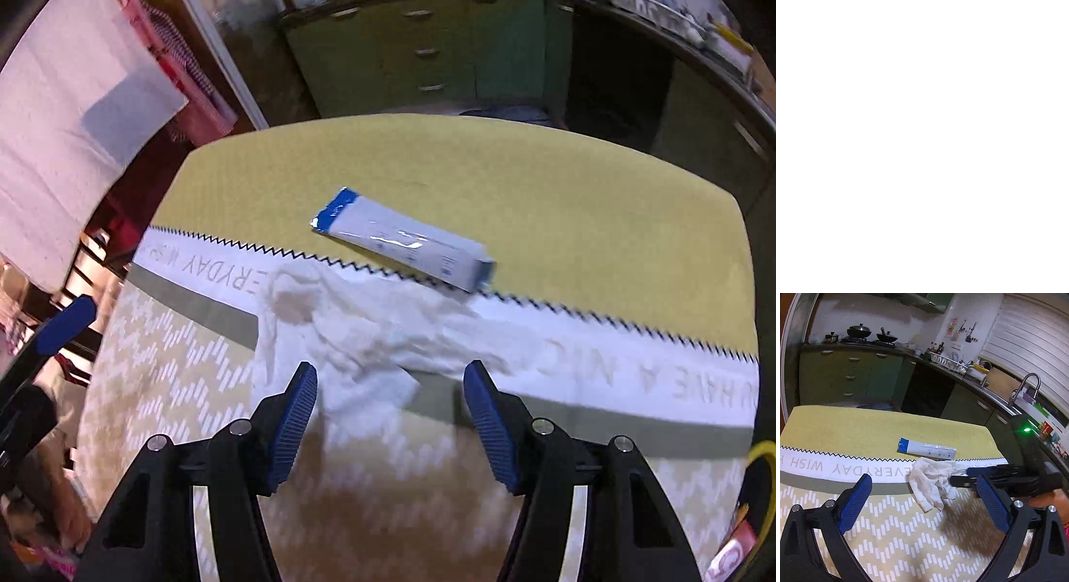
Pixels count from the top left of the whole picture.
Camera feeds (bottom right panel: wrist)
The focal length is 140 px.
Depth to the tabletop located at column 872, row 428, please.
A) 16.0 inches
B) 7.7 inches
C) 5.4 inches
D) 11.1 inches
D) 11.1 inches
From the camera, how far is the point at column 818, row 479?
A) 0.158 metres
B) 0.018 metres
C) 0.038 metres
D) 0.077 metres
A) 0.158 metres
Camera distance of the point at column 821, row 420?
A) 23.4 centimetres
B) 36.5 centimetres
A) 23.4 centimetres
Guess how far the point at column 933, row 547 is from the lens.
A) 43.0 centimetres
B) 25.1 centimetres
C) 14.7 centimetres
C) 14.7 centimetres
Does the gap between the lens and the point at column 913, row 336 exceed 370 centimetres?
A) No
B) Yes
A) No
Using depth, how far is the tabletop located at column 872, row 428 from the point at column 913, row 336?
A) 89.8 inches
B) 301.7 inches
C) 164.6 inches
A) 89.8 inches
